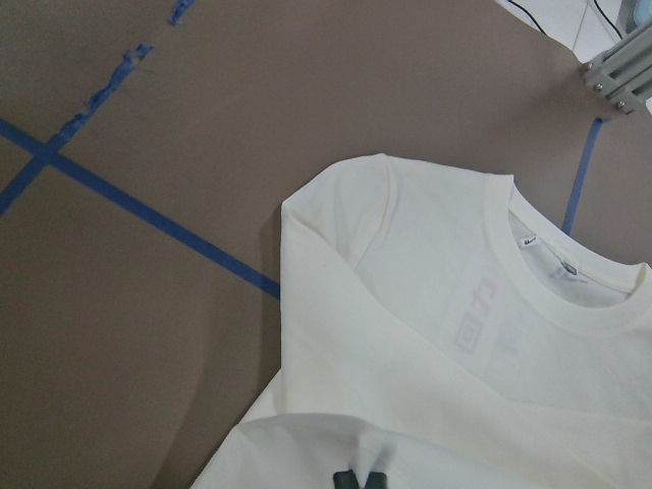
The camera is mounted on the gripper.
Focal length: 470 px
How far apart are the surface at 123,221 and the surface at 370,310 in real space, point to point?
7.4 inches

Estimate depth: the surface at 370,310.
14.3 inches

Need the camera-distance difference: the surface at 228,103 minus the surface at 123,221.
2.1 inches

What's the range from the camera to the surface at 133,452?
11.3 inches

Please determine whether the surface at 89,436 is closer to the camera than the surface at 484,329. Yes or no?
Yes

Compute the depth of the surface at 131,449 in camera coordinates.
11.3 inches

